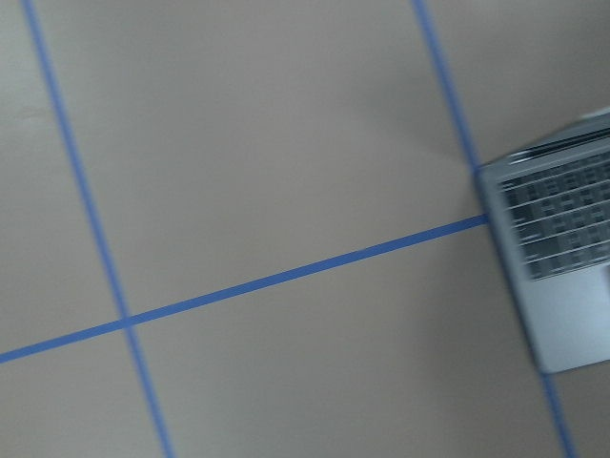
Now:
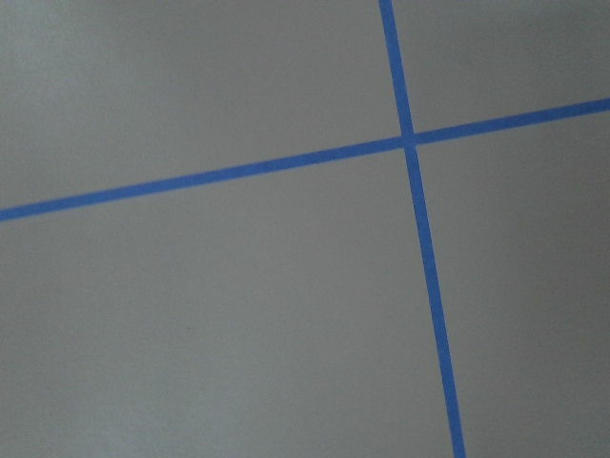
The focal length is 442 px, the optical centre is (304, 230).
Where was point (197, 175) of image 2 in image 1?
[52, 342]
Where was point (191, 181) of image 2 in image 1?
[48, 347]
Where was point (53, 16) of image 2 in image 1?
out of view
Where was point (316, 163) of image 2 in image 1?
[137, 325]
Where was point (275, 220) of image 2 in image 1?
[112, 370]
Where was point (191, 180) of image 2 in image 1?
[48, 346]
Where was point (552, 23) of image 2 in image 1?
[300, 200]
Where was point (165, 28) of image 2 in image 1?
[17, 237]
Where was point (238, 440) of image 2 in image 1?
out of view
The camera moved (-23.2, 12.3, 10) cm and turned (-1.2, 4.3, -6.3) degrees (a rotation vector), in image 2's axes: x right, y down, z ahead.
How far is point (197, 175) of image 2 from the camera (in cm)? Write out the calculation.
Same point in image 1: (52, 342)
Lens distortion: small
Without the rotation = (52, 342) rotated by (1.2, -4.3, 6.3) degrees = (-4, 306)
Shift in x = -4 - 197 = -201 px
Pixels from centre = -4 - 304 = -308 px
Depth = (focal length × move right - pixels from centre × move ahead) / shift = (442 × (-23.2) - (-308) × 10) / (-201) = (-10254.4 - (-3080)) / (-201) = -7174.4 / (-201) = 35.7 cm
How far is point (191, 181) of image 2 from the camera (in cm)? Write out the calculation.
Same point in image 1: (48, 347)
Lens distortion: small
Without the rotation = (48, 347) rotated by (1.2, -4.3, 6.3) degrees = (-9, 311)
Shift in x = -9 - 191 = -200 px
Pixels from centre = -9 - 304 = -313 px
Depth = (focal length × move right - pixels from centre × move ahead) / shift = (442 × (-23.2) - (-313) × 10) / (-200) = (-10254.4 - (-3130)) / (-200) = -7124.4 / (-200) = 35.6 cm
